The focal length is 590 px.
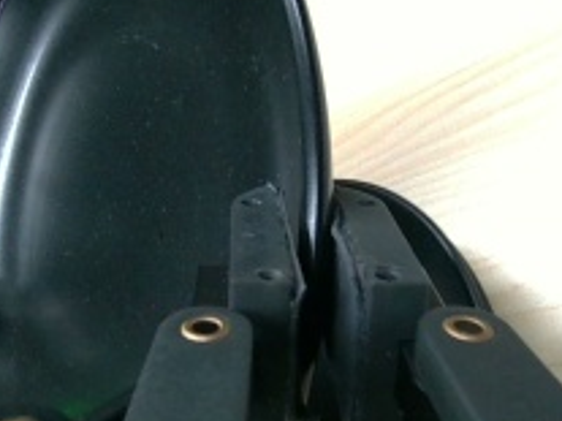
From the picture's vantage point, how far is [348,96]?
0.349 meters

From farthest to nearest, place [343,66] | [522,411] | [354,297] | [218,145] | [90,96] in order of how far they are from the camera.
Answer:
[343,66] → [90,96] → [218,145] → [354,297] → [522,411]

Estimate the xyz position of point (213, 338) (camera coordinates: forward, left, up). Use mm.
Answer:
(68, 8, -15)

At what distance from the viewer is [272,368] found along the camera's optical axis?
7.8 centimetres

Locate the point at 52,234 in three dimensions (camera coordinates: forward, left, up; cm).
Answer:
(22.6, 8.9, -1.0)

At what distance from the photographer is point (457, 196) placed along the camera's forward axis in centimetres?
25.8

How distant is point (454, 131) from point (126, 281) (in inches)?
6.50

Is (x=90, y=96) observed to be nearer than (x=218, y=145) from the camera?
No

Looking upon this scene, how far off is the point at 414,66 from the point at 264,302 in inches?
10.53

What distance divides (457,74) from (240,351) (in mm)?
255

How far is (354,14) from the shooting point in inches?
15.20

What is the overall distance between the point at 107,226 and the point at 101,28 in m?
0.074

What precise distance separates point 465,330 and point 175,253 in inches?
4.77

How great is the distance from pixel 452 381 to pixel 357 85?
0.983 feet

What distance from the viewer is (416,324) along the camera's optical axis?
77 millimetres

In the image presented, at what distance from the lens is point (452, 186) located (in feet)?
0.861

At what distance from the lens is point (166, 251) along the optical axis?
0.184 meters

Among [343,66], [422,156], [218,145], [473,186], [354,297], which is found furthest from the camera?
[343,66]

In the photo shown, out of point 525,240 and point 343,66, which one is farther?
point 343,66

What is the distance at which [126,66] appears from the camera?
0.207 meters

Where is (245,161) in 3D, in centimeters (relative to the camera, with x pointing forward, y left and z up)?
(16.1, 1.0, 1.3)

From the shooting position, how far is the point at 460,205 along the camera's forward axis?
0.836ft

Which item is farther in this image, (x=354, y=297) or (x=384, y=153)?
(x=384, y=153)
